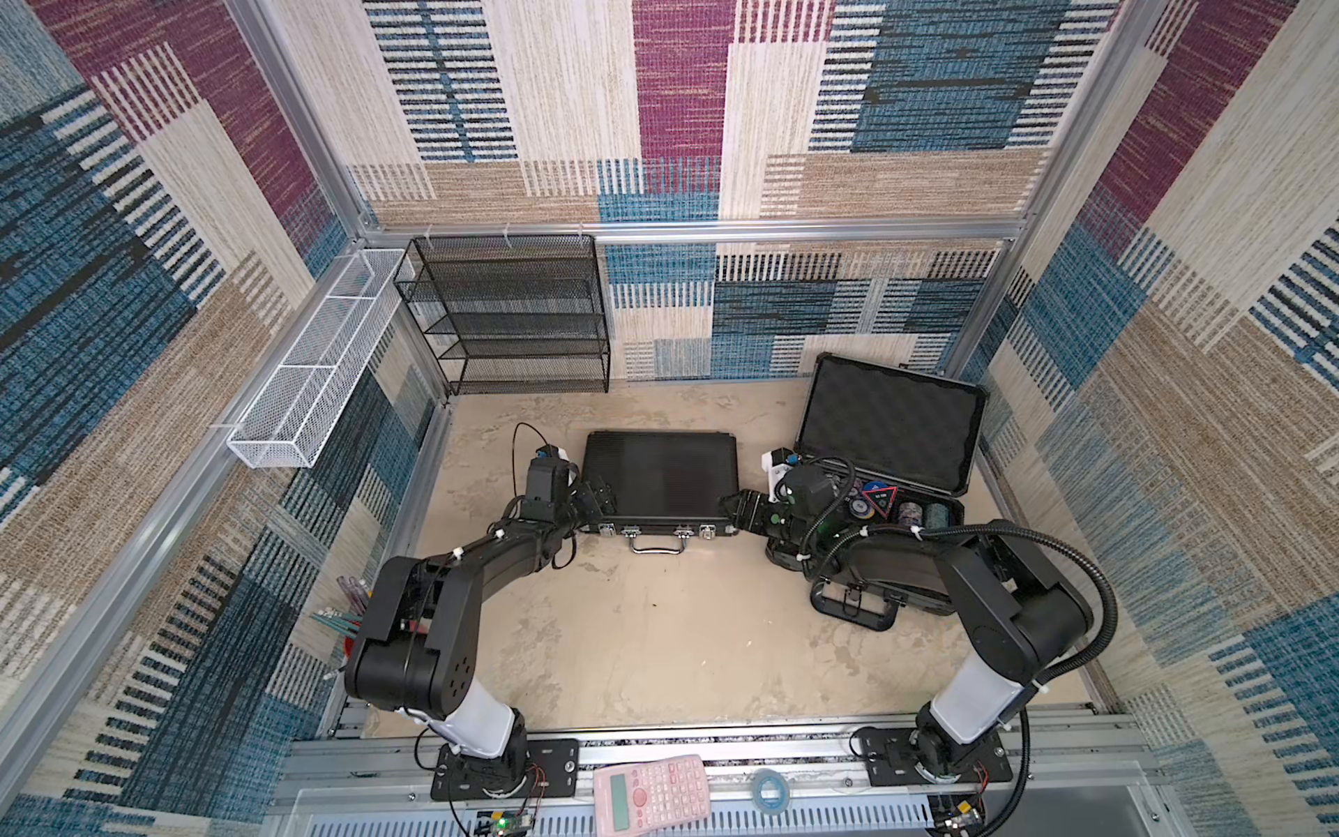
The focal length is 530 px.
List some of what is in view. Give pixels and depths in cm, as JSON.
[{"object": "black wire mesh shelf", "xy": [501, 313], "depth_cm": 111.8}, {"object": "pink calculator", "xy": [642, 799], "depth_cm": 71.2}, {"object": "white wire mesh basket", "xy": [290, 418], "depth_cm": 71.9}, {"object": "blue tape roll", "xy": [779, 778], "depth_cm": 72.7}]
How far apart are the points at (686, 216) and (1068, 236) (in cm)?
64.3
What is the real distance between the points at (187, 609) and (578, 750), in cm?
51.6
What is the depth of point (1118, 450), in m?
0.794
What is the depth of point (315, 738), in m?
0.826
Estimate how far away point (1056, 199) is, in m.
0.905
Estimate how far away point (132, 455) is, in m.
0.553
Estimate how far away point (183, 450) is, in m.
0.609
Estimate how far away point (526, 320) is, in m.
1.132
